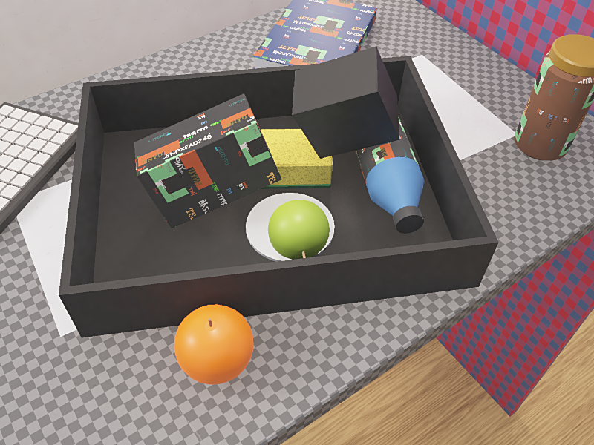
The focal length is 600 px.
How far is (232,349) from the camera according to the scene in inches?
19.89

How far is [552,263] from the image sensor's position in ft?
3.484

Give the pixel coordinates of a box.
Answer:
(205,162)

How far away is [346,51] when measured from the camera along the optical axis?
84.3 cm

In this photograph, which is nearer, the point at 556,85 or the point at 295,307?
the point at 295,307

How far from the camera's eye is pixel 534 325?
117.7 centimetres

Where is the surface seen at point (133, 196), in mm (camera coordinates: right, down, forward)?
(-189, -30, 686)

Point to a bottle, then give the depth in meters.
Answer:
(394,181), 0.631 meters

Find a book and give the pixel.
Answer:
[315,33]

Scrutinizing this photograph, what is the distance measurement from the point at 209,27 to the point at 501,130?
0.580 m

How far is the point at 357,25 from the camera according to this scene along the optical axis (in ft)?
2.905

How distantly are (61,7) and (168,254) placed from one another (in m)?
0.504

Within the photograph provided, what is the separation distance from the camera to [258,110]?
30.11 inches

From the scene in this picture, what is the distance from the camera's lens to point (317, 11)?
0.909 metres

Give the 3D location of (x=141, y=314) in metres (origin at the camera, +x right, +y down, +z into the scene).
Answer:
(-0.146, 0.087, 0.557)

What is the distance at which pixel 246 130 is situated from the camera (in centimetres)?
57.8

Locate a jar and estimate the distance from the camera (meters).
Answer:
(558, 99), 0.663 meters

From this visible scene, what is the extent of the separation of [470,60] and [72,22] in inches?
24.09

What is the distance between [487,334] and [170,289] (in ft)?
3.215

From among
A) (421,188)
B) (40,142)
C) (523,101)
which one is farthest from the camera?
(523,101)

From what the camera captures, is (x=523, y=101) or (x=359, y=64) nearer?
(x=359, y=64)
